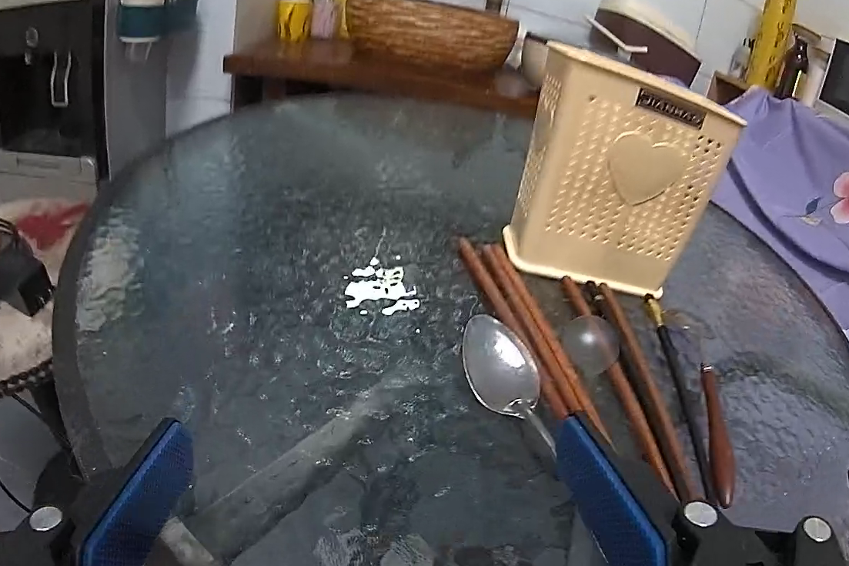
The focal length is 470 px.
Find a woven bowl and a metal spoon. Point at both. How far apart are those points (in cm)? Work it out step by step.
Woven bowl: at (422, 32), depth ≈ 80.2 cm
Metal spoon: at (503, 376), depth ≈ 22.1 cm
Difference across the image ≈ 52.2 cm
Depth difference = 80.2 - 22.1 = 58.1 cm
Distance = √(difference across the image² + depth difference²) = √(52.2² + 58.1²) = 78.1 cm
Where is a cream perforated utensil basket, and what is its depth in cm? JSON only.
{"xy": [628, 154], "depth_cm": 26.2}
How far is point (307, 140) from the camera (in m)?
0.478
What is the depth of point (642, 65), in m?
0.910
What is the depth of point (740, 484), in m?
0.190
